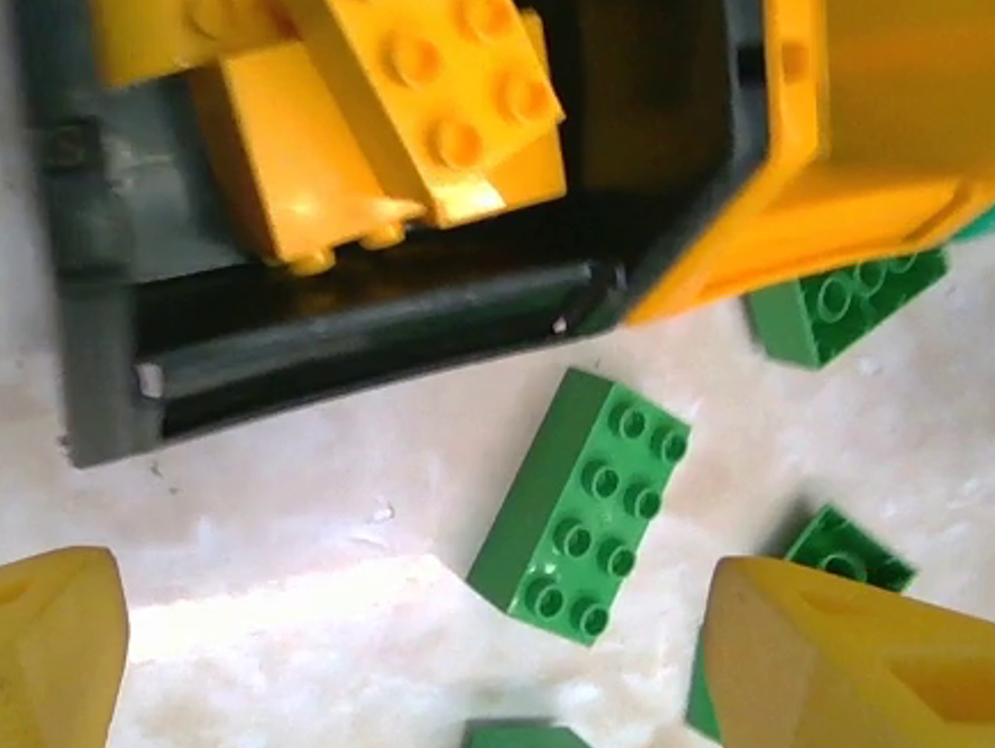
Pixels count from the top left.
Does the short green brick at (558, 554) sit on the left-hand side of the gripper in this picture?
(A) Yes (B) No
B

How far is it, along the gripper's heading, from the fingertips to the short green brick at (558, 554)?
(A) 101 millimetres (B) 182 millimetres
A

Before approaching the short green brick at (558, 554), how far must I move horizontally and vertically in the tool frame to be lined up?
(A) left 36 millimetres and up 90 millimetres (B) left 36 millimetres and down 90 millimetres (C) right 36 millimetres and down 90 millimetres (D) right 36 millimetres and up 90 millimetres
C

